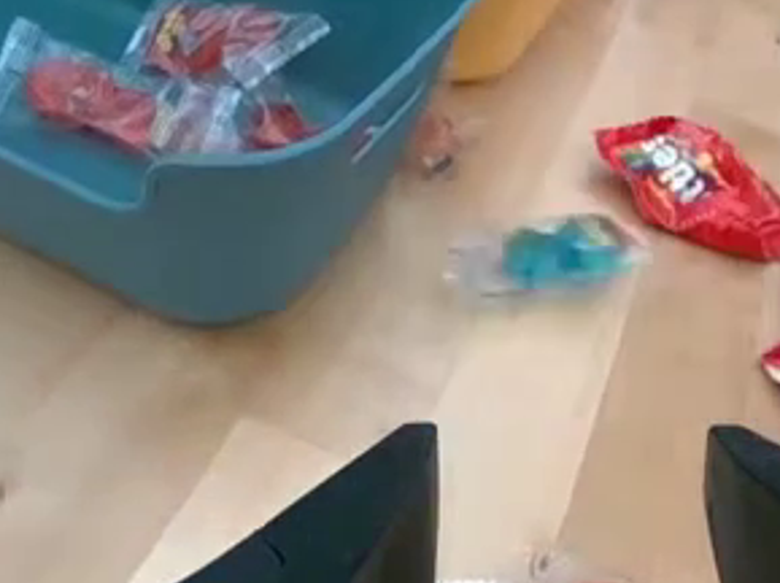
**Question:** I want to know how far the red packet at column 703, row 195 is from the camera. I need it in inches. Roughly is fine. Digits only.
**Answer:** 13

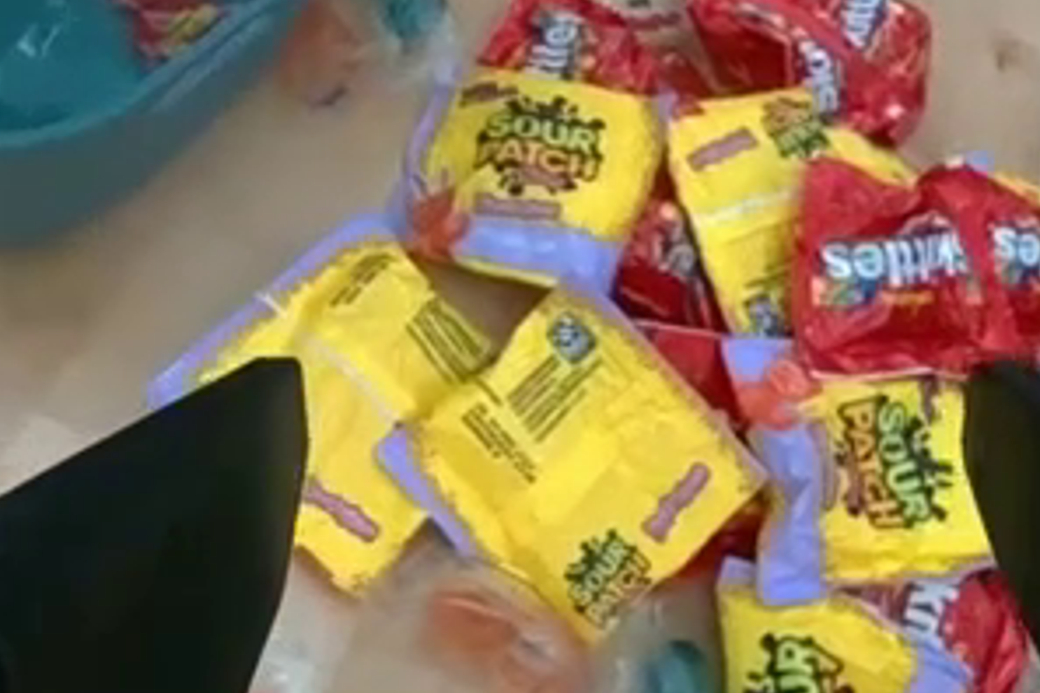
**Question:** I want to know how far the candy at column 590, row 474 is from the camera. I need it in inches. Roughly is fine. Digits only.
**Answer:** 12

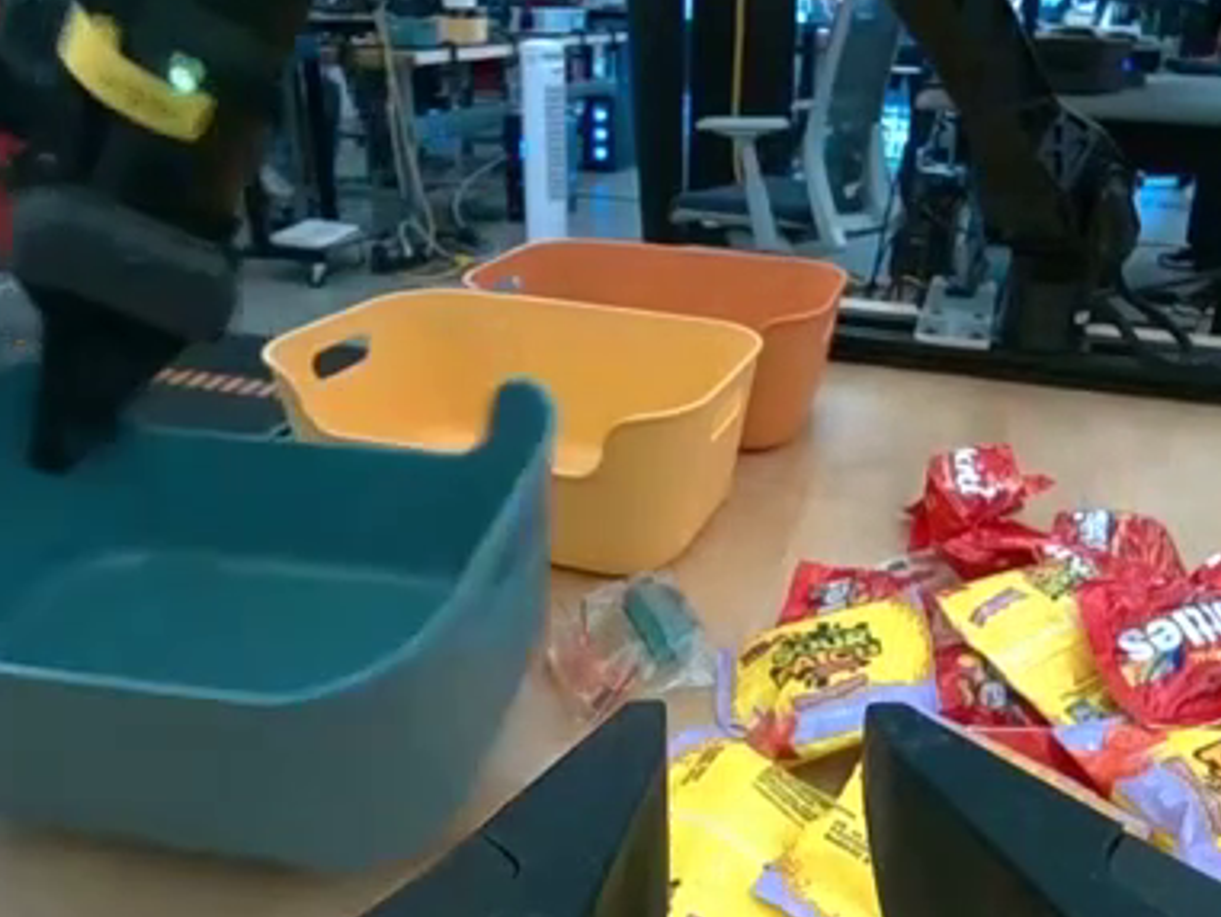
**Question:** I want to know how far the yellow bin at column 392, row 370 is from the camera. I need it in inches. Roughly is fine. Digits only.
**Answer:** 21

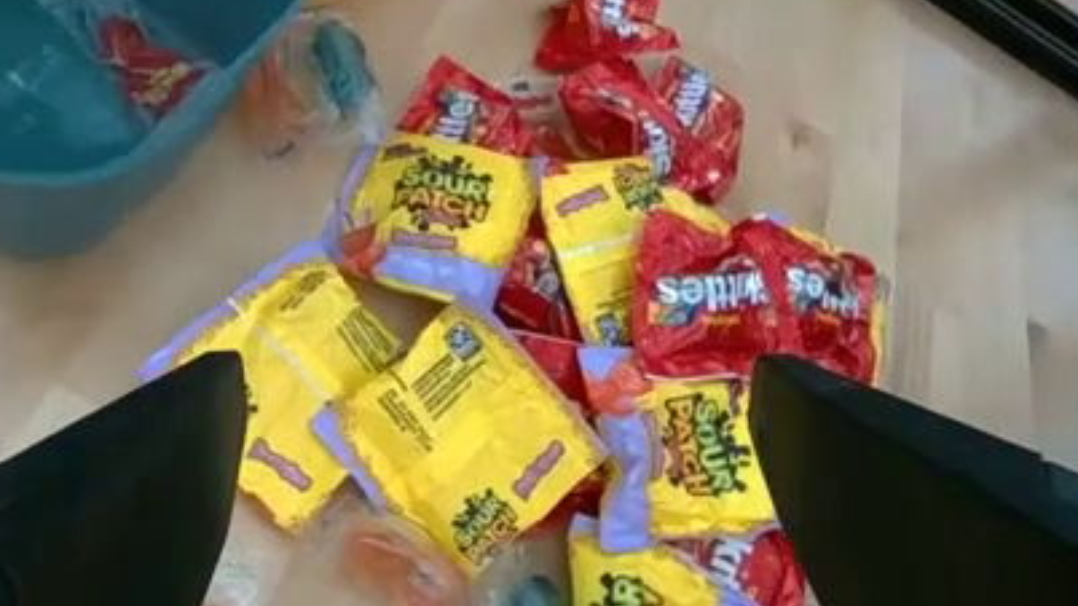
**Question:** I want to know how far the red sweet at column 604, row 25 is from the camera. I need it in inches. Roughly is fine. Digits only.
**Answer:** 17

